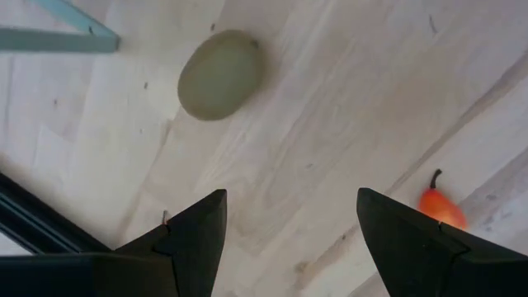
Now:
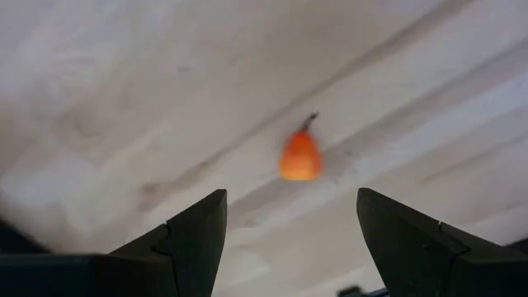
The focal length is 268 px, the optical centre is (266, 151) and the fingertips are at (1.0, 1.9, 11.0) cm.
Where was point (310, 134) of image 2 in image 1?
[440, 189]
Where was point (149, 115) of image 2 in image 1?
[290, 206]
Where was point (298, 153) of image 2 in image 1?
[435, 211]
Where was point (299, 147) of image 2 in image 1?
[433, 205]
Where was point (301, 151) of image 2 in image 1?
[438, 208]
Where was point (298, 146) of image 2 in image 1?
[432, 204]
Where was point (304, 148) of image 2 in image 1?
[440, 203]
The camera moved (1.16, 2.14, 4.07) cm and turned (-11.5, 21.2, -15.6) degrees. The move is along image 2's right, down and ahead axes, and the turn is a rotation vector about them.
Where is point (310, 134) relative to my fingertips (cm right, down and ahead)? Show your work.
In image 1: (440, 189)
Lens distortion: small
Corrected for the turn = (440, 189) rotated by (11.5, -21.2, 15.6) degrees = (314, 160)
Disparity in y = 160 - 134 = 26 px
Pixels from centre = 160 - 151 = 9 px
Depth = (focal length * move down - pixels from centre * move ahead) / disparity = (268 * 2.14 - 9 * 4.07) / 26 = (573.52 - 36.63) / 26 = 536.89 / 26 = 20.6 cm
Right of the camera = (x - centre x) * depth / focal length = (310 - 266) * 20.6 / 268 = 3.4 cm
Down from the camera = (y - centre y) * depth / focal length = (134 - 151) * 20.6 / 268 = -1.3 cm
From the fingertips = (right, down, depth) - fingertips = (3.4, -1.3, 20.6) - (1.0, 1.9, 11.0) = (2.4, -3.2, 9.6) cm
Between the fingers? no
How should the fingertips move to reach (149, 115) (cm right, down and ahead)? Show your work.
In image 1: (290, 206)
Lens distortion: small
Corrected for the turn = (290, 206) rotated by (11.5, -21.2, 15.6) degrees = (181, 143)
Disparity in x = 181 - 149 = 32 px
Pixels from centre = 181 - 266 = -85 px
Depth = (focal length * move right - pixels from centre * move ahead) / disparity = (268 * 1.16 - (-85) * 4.07) / 32 = (310.88 - (-345.95)) / 32 = 656.83 / 32 = 20.5 cm
Right of the camera = (x - centre x) * depth / focal length = (149 - 266) * 20.5 / 268 = -8.9 cm
Down from the camera = (y - centre y) * depth / focal length = (115 - 151) * 20.5 / 268 = -2.8 cm
From the fingertips = (right, down, depth) - fingertips = (-8.9, -2.8, 20.5) - (1.0, 1.9, 11.0) = (-9.9, -4.7, 9.5) cm
Between the fingers? no
